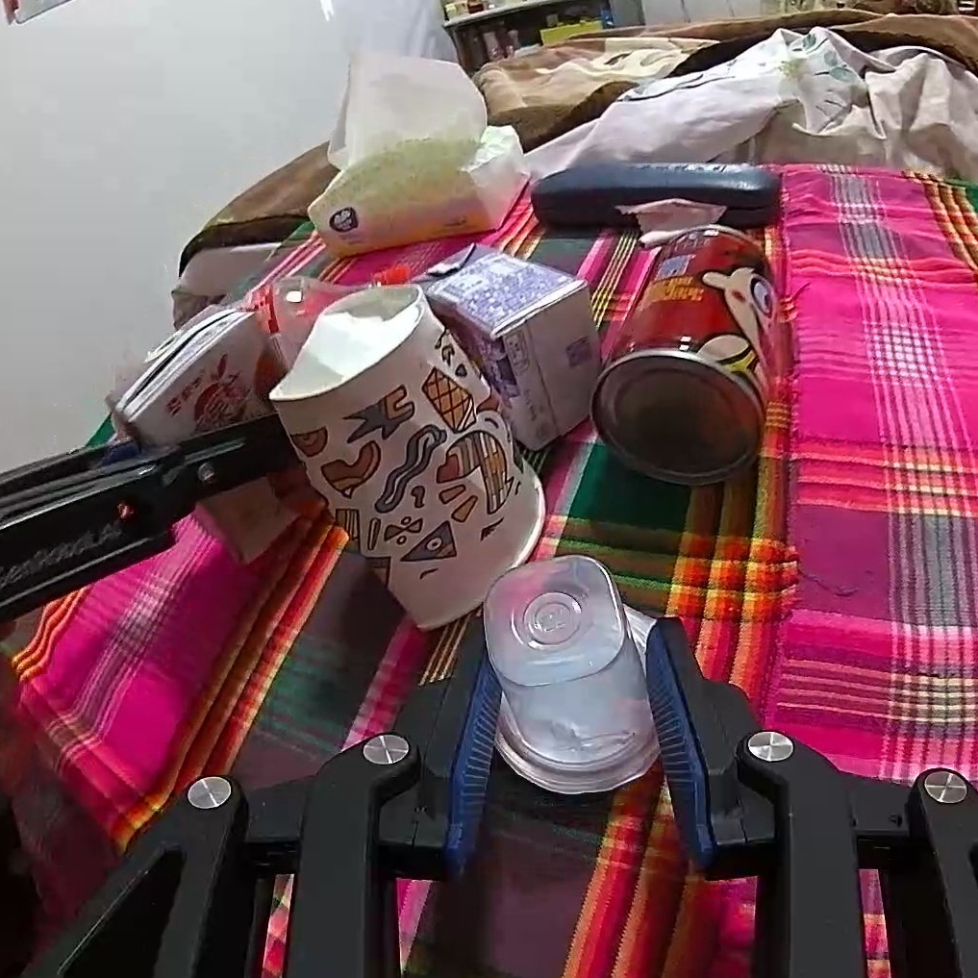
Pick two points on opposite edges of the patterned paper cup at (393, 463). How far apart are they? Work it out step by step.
Physical size ≈ 5.3 cm
Opposite edges: (329, 507), (497, 394)
Size in pixels = √((497 - 329)² + (507 - 394)²) = 202 px
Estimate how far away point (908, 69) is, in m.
0.486
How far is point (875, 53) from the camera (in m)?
0.516
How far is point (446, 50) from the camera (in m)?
1.844
